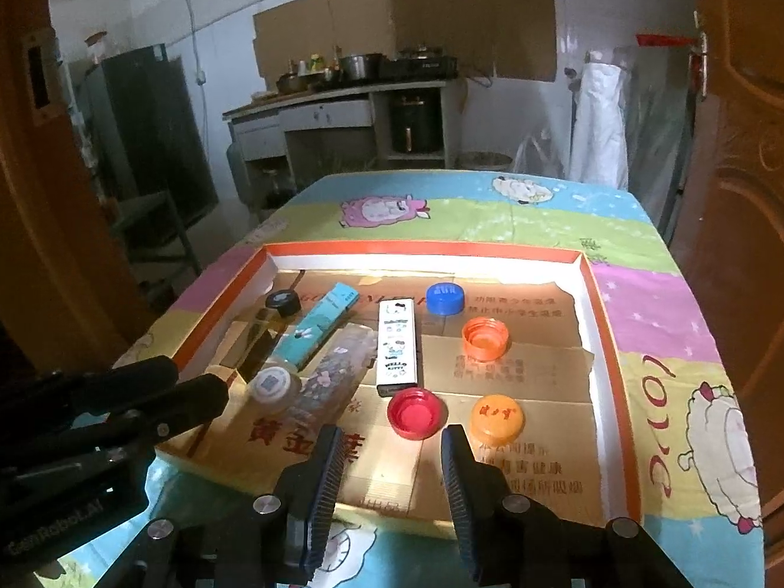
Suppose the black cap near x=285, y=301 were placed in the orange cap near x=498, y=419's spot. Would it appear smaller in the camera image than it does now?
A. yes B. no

B.

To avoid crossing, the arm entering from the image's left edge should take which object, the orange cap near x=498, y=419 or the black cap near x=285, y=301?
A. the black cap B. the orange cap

A.

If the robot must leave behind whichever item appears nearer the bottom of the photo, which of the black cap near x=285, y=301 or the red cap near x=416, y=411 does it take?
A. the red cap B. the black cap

B.

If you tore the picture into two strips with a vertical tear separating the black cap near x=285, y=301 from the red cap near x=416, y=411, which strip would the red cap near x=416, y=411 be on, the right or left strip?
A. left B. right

B.

